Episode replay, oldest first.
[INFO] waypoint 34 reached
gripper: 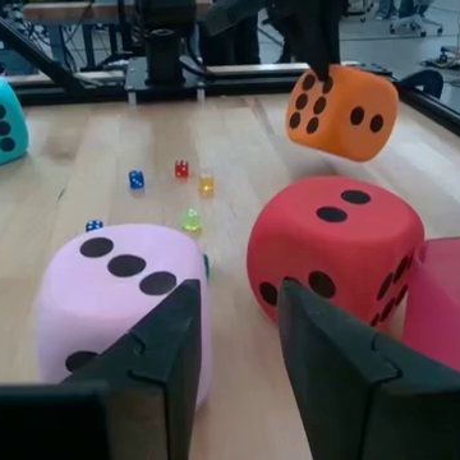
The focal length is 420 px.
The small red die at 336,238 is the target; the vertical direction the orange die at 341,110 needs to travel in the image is down.
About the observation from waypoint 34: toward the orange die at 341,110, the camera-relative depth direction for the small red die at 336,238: farther
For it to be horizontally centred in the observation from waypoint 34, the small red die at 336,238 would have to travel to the left.
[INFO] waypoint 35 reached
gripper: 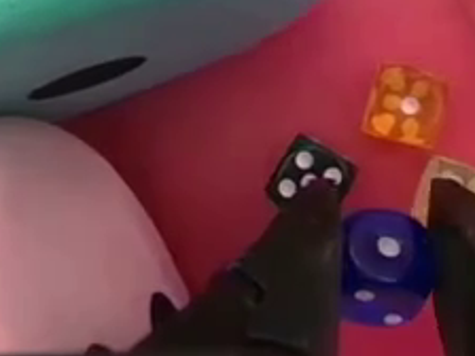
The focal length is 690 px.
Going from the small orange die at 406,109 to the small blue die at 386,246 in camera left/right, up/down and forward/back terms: 0.7 cm left, 1.9 cm down and 3.4 cm back.
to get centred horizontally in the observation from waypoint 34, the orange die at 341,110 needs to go left.
